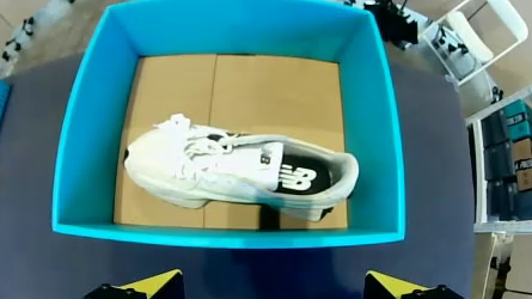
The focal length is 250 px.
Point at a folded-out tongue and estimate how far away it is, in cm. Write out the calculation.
Pixel: (256, 164)
Endpoints: (219, 158), (280, 167)
Span in pixels = √((280 - 219)² + (167 - 158)²) = 62 px
Physical span ≈ 6.5 cm
Distance from the camera = focal length · physical span / span in pixels = 250 · 6.5 / 62 = 26.2 cm
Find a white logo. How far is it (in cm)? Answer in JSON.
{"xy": [299, 177], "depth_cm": 32.1}
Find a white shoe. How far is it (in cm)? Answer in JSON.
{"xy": [188, 164], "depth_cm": 26.4}
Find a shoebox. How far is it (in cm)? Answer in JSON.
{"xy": [206, 30], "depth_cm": 31.5}
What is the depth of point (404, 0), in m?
1.302
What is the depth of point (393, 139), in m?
0.249
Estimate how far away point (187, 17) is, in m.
0.281
